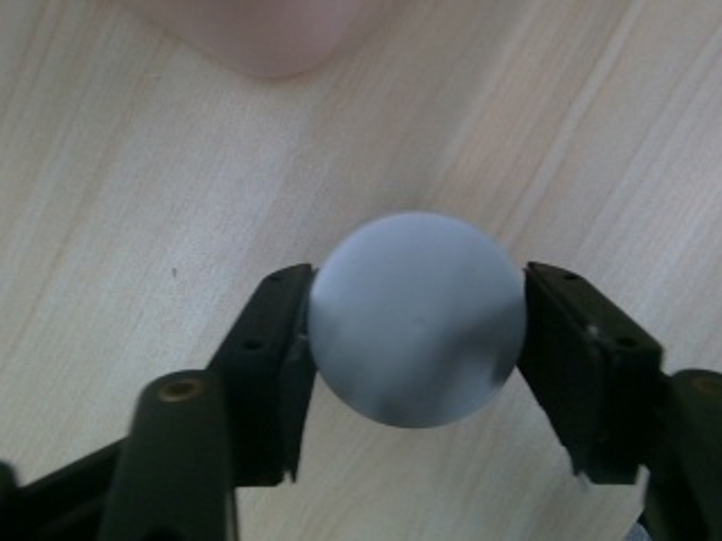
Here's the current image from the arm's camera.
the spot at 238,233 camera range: 0.141 meters.
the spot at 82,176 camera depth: 0.137 meters.
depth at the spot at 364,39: 0.135 meters.
